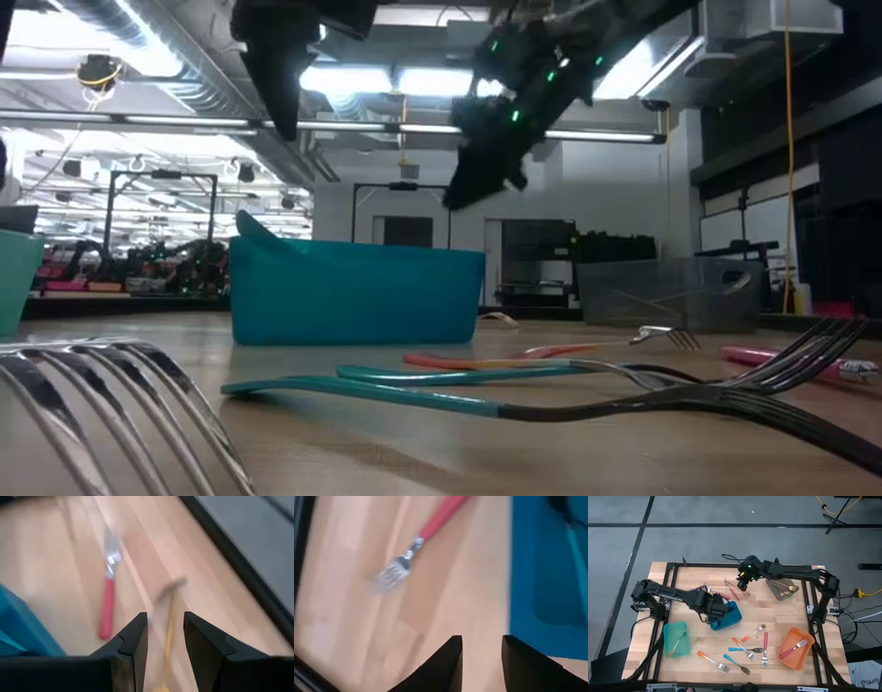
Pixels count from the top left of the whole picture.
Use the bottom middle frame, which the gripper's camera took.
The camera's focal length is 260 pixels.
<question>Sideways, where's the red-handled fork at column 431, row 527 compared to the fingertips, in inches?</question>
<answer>Left 1.6 inches</answer>
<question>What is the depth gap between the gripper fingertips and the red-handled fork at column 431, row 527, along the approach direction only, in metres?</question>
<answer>0.205 metres</answer>
